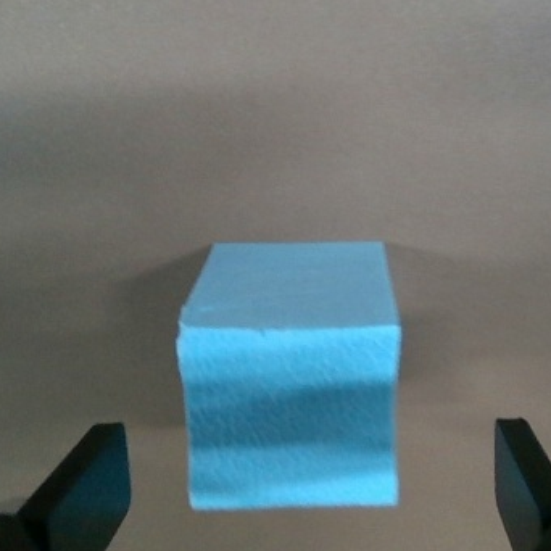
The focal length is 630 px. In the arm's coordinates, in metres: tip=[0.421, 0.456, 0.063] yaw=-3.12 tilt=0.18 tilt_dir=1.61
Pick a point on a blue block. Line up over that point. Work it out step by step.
Blue block: pixel (294, 371)
Going straight down, the gripper lands at: (312, 432)
Gap right in the picture ≈ -0.003 m
Gap up in the picture ≈ 0.024 m
Picture right, in the arm's axes = (cos(yaw), sin(yaw)) = (cos(-3.12), sin(-3.12)) = (-1.000, -0.022)
Picture up, in the arm's axes = (-sin(yaw), cos(yaw)) = (0.022, -1.000)
Move = gap right × picture right + gap up × picture up = -0.003 × (-1.000, -0.022) + 0.024 × (0.022, -1.000) = (0.004, -0.024) m
New position = tip + move = (0.421, 0.456) + (0.004, -0.024) = (0.425, 0.432) m
Distance to move = √(0.004² + (-0.024)²) = 0.024 m
Lined up to begin with (within 0.02 m)? 0.024 ≥ 0.02, so no
